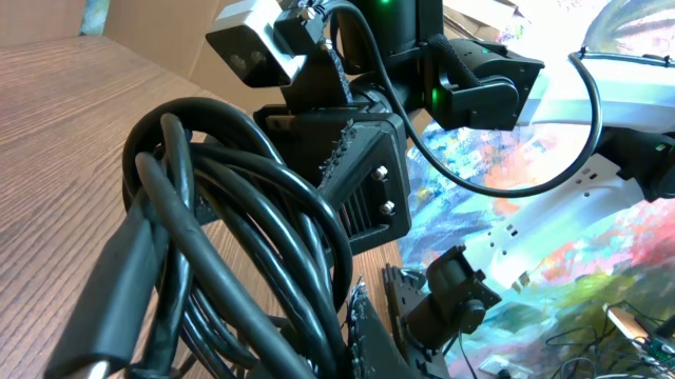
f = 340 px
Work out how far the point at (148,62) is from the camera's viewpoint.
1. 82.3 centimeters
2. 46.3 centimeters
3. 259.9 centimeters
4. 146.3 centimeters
1
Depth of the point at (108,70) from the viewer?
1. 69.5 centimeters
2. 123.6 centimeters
1
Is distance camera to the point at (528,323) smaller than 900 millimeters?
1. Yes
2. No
2
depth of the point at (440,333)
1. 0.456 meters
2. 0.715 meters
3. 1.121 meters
1
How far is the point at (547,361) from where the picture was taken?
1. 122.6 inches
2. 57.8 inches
2
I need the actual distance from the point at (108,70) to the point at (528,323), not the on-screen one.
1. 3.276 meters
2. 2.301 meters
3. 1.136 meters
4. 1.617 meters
4
